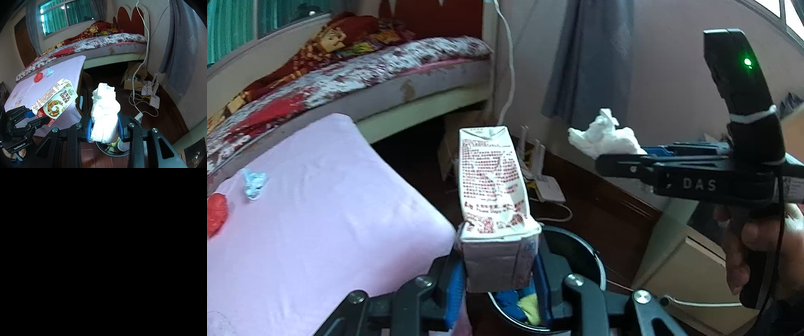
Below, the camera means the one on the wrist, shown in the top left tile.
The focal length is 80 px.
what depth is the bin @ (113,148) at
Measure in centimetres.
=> 40.6 centimetres.
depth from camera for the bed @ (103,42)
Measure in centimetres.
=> Roughly 67.6 centimetres.
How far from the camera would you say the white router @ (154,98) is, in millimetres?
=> Around 671 millimetres.
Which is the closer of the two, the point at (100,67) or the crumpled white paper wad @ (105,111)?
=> The crumpled white paper wad @ (105,111) is the nearer one.
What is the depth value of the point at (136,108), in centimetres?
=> 68.7 centimetres or so.
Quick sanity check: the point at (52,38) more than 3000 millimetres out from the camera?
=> No
